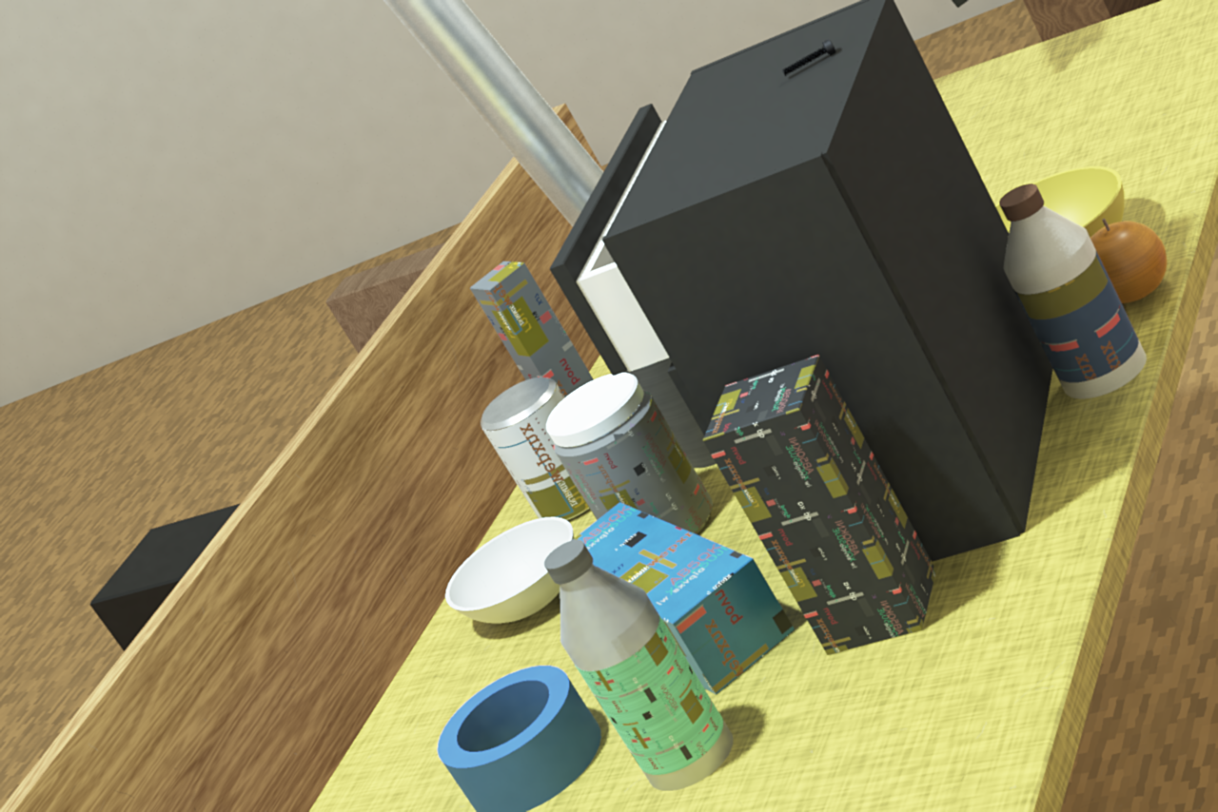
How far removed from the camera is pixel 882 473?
155.7 cm

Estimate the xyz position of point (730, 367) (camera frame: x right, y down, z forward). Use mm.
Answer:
(83, -26, 1561)

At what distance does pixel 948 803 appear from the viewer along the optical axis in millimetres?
1363

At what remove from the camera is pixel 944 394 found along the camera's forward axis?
60.22 inches

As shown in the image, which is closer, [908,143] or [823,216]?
[823,216]

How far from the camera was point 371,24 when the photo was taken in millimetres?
5414

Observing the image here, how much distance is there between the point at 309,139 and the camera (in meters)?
5.63

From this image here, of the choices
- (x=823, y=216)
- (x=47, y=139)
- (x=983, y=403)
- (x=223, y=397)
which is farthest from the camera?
(x=47, y=139)

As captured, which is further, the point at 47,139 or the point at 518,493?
the point at 47,139

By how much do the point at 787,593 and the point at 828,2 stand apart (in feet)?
11.80

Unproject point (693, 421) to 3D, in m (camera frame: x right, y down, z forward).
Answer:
(0.070, 0.013, 1.888)

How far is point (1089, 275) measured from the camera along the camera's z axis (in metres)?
1.65

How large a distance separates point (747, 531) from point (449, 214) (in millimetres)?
3938

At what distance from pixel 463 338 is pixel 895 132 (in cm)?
84.7

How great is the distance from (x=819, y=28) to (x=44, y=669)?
126.05 inches

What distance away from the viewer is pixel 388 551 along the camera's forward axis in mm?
2175

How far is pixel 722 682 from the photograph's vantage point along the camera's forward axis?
1600 mm
